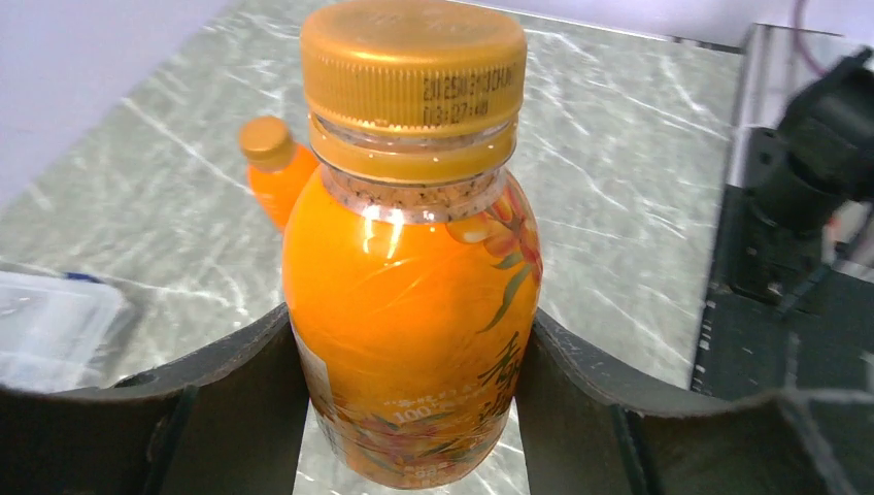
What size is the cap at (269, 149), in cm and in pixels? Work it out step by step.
Actual size ≈ 4.5 cm
Edges: (256, 119), (278, 170)
Size in pixels = √((278 − 256)² + (170 − 119)²) = 56 px
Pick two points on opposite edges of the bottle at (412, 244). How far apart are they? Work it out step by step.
Actual size ≈ 5.4 cm
Edges: (284, 244), (538, 244)
Size in pixels = 538 − 284 = 254 px
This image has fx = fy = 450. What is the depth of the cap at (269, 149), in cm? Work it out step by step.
Depth = focal length × actual size ÷ size in pixels = 450 × 4.5 ÷ 56 = 36.2 cm
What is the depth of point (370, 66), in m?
0.064
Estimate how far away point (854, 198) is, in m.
0.321
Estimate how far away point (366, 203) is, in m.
0.080
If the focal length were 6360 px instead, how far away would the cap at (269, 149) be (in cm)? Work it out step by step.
Depth = focal length × actual size ÷ size in pixels = 6360 × 4.5 ÷ 56 = 511.1 cm
